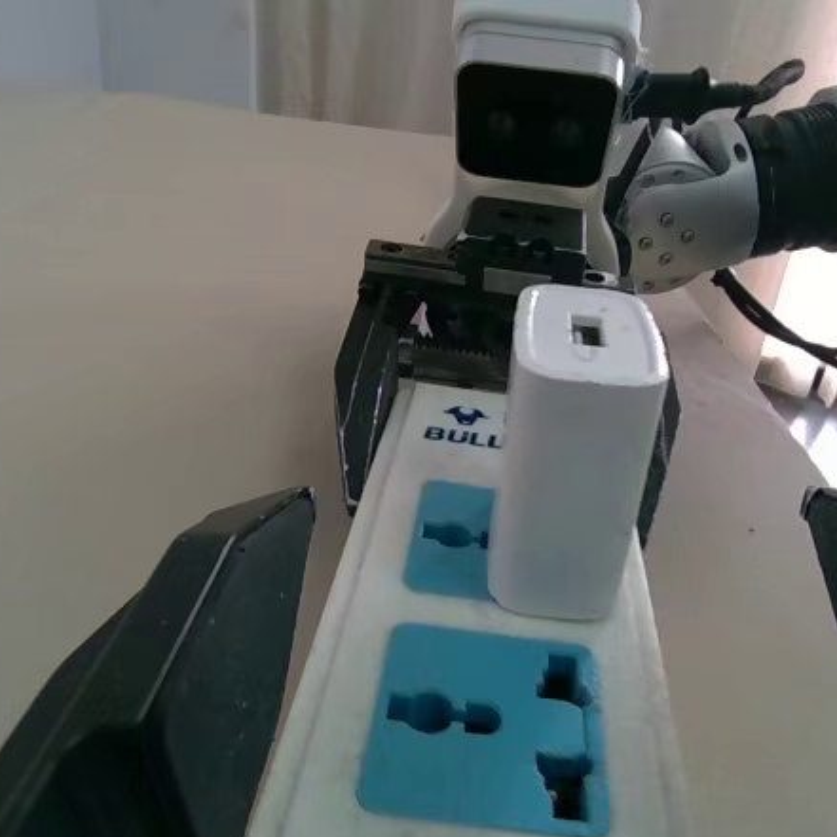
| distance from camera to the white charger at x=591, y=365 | 10.5 cm. |
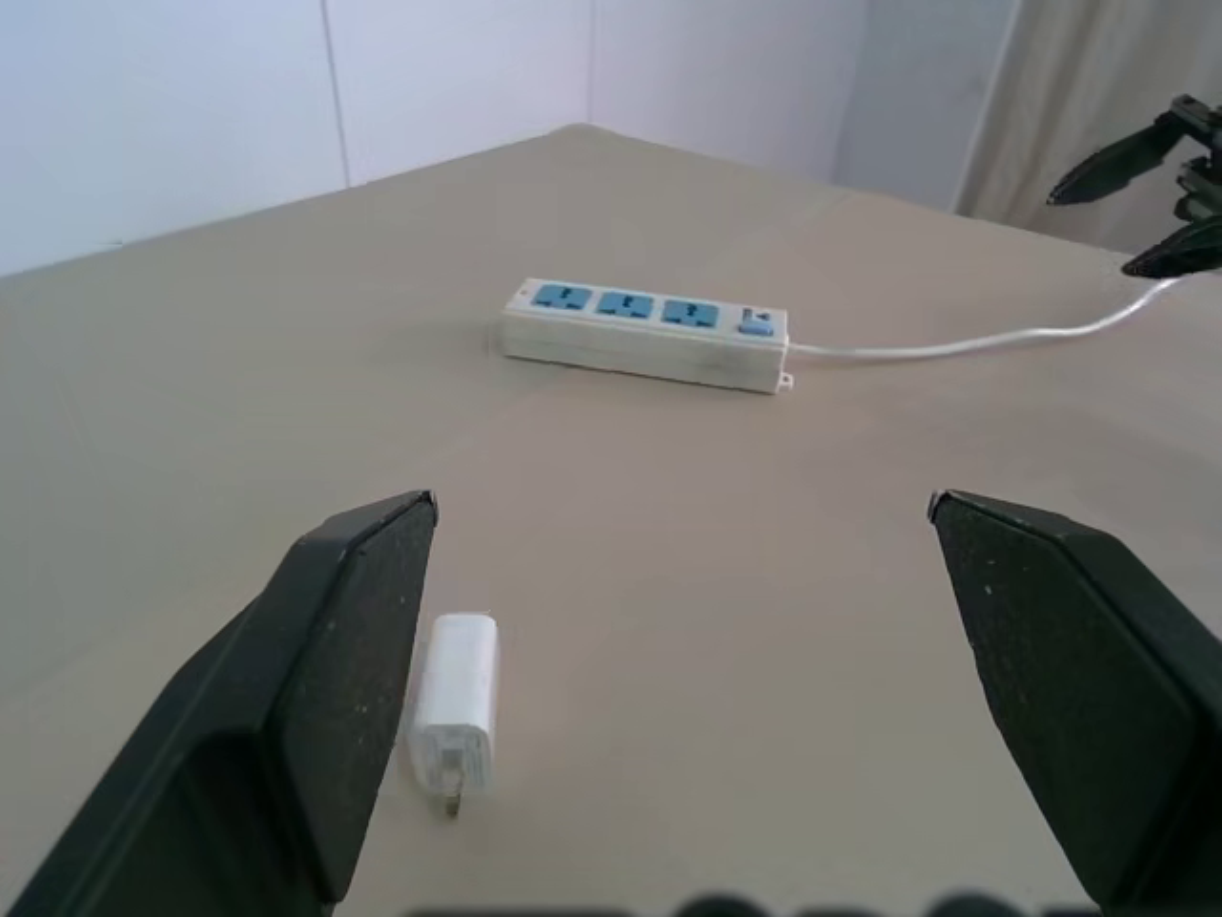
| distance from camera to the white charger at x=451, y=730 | 23.7 cm. |
